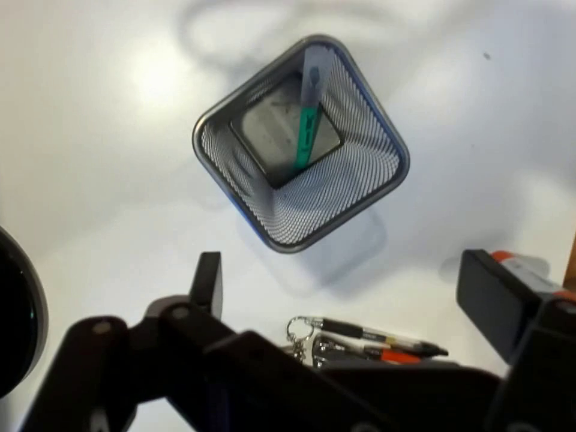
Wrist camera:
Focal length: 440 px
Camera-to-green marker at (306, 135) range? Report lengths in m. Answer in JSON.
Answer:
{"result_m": 0.354}
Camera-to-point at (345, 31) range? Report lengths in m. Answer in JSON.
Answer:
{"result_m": 0.336}
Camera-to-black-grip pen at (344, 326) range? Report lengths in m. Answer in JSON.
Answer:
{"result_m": 0.405}
